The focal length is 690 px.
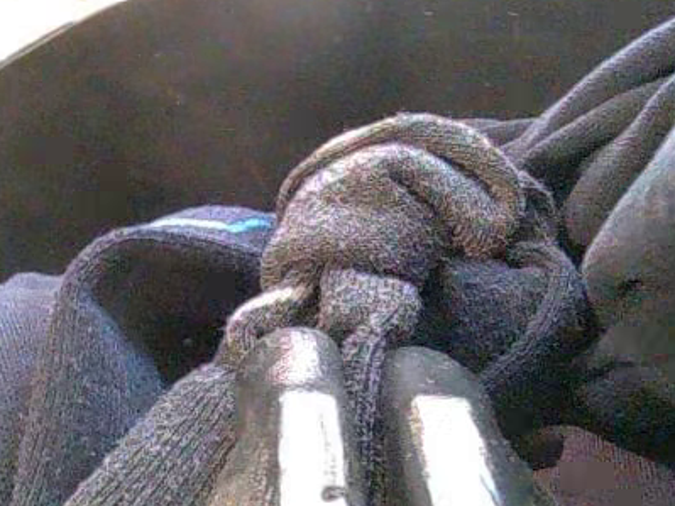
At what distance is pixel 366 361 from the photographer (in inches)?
3.61

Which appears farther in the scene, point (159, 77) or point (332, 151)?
point (159, 77)

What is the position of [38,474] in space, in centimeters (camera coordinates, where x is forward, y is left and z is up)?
(9.0, 4.1, -3.0)

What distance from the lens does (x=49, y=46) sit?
0.195m

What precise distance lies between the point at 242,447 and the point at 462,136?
0.070 meters

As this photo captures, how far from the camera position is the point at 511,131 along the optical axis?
0.531ft

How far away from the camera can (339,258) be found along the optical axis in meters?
0.106

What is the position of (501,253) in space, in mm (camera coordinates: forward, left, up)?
(114, -26, 0)

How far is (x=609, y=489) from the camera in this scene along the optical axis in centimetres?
9.0

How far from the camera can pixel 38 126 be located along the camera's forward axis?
8.33 inches

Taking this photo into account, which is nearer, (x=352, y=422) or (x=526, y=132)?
(x=352, y=422)

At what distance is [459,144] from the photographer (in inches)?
4.66

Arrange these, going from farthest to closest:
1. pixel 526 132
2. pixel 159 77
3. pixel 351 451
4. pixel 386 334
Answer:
pixel 159 77 > pixel 526 132 > pixel 386 334 > pixel 351 451

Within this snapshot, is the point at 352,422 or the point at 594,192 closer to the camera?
the point at 352,422

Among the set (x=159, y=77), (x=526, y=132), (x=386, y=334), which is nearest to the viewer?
(x=386, y=334)

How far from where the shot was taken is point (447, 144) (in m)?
0.119

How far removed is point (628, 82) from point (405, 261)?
0.057 metres

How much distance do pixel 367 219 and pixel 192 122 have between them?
144 millimetres

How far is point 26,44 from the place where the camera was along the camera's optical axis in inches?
7.57

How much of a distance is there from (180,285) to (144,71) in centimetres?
12.5

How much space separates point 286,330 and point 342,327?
11mm

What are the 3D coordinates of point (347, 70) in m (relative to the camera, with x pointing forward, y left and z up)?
(0.234, -0.003, 0.061)

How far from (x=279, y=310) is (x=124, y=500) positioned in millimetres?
36
